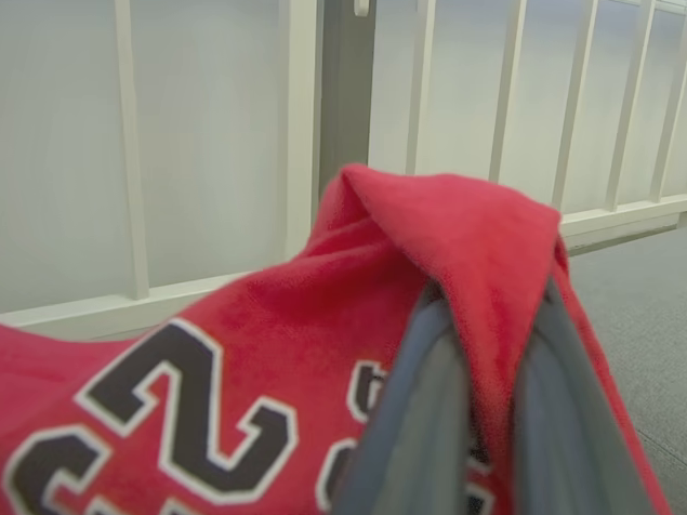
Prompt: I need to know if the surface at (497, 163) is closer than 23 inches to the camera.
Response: nope

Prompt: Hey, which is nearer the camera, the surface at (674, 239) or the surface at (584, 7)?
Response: the surface at (674, 239)

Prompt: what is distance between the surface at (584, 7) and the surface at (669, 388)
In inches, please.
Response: ~33.3 inches

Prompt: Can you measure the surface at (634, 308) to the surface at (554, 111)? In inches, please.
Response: ~29.6 inches

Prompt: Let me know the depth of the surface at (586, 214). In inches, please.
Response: ~45.9 inches

